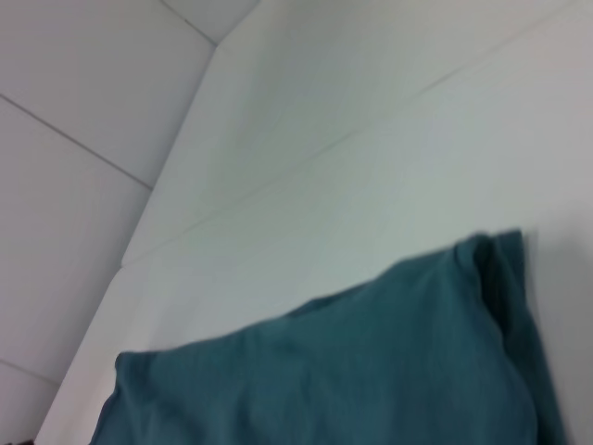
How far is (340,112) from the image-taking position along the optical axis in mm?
603

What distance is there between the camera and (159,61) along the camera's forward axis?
1195 millimetres

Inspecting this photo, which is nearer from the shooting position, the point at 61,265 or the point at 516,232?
the point at 516,232

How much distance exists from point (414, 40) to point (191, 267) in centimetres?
38.4

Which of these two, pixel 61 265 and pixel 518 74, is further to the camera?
pixel 61 265

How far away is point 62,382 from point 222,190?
0.49 meters

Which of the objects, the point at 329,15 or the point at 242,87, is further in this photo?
the point at 242,87

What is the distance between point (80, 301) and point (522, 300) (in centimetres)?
89.1

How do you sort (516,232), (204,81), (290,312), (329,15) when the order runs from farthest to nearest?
(204,81) > (329,15) > (290,312) > (516,232)

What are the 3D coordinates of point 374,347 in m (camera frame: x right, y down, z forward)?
(0.044, 0.074, 0.342)

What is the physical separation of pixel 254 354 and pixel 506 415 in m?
0.26

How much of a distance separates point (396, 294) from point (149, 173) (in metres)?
0.89

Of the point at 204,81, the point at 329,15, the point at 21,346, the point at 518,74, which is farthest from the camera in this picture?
the point at 204,81

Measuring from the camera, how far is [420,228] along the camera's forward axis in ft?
1.31

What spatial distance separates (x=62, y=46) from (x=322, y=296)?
0.87m

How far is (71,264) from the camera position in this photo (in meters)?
1.02

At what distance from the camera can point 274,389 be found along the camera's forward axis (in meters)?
0.42

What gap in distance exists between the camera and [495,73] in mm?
424

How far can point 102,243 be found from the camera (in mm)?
1059

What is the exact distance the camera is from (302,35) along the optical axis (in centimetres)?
84.3

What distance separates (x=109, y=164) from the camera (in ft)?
3.58

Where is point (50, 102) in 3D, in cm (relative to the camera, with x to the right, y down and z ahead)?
(-46.2, -22.6, 104.2)

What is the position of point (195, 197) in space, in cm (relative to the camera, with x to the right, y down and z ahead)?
(-16.1, -4.3, 85.6)
